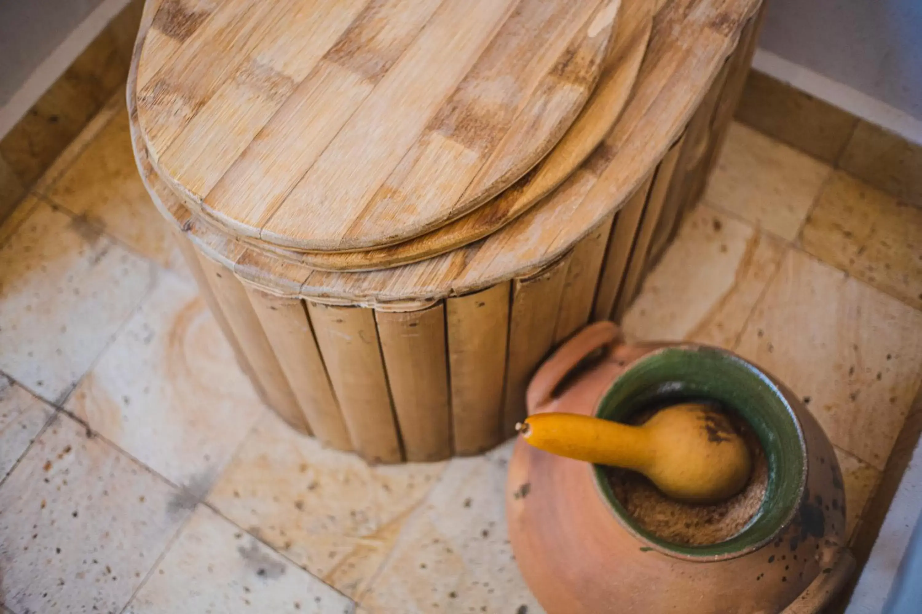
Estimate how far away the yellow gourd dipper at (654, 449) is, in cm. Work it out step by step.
Endpoints: (530, 446), (737, 432)
Actual size ~ 23.8 cm
Size in pixels = sqrt((737 - 530)**2 + (446 - 432)**2) = 207 px
Focal length ~ 800 px
Distance from the camera = focal length * actual size / size in pixels = 800 * 23.8 / 207 = 92.0 cm
